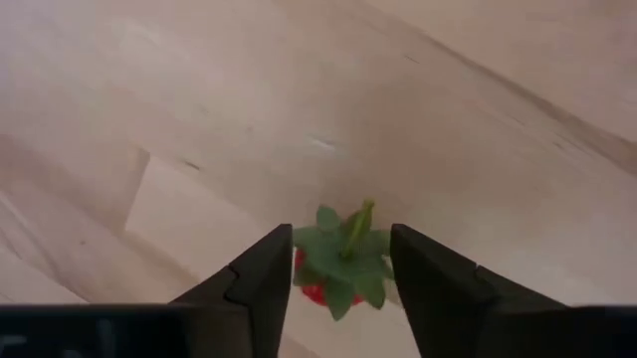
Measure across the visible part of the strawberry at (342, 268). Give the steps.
Actual size ≈ 4.1 cm
Endpoints: (336, 212), (347, 311)
Apparent size = √((347 − 336)² + (311 − 212)²) = 100 px
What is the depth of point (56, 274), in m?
0.17
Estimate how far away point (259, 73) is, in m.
0.13
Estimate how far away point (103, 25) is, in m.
0.14
